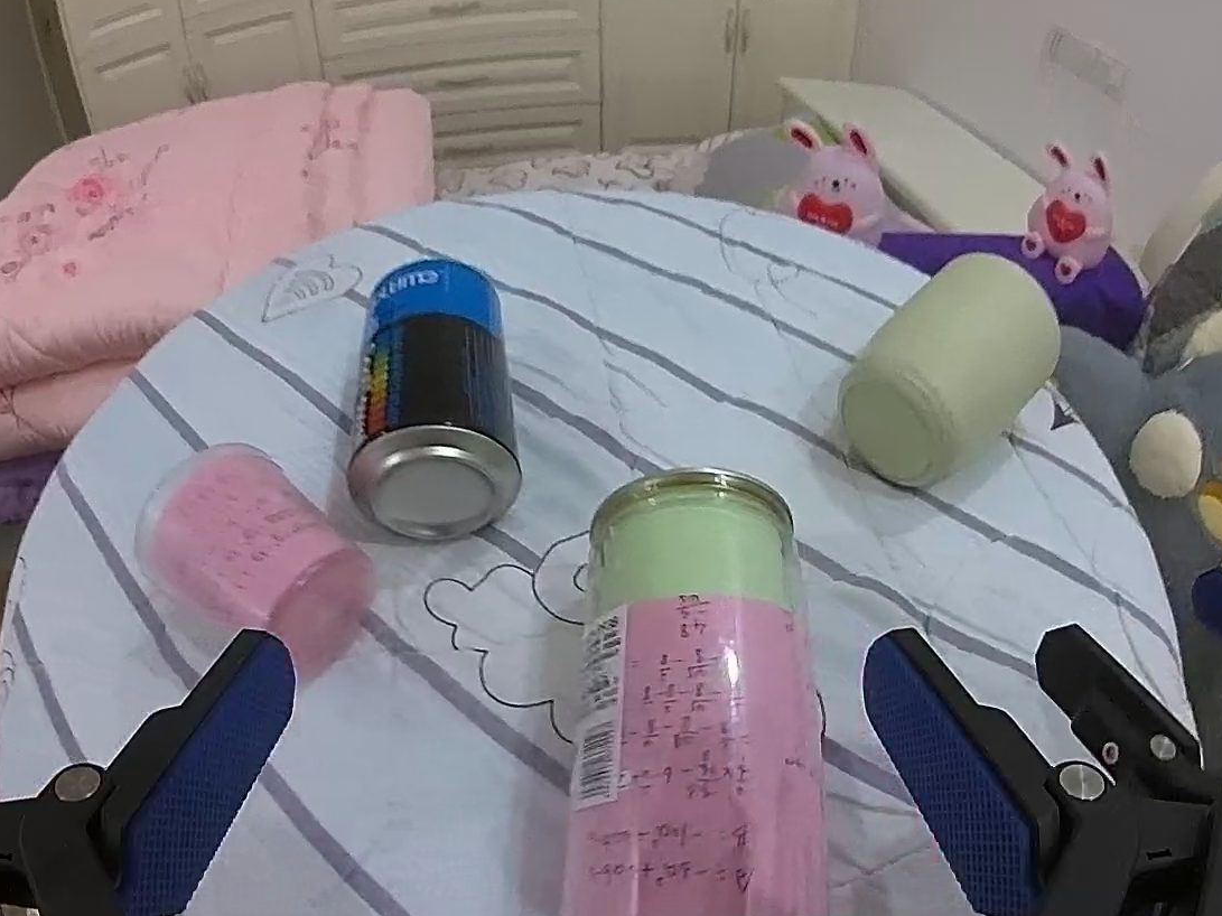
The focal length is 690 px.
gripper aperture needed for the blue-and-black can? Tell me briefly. Probably around 5.9 cm.
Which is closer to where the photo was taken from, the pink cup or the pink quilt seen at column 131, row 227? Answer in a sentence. The pink cup is nearer the lens.
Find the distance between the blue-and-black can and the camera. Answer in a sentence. It's roughly 23.7 cm from the lens.
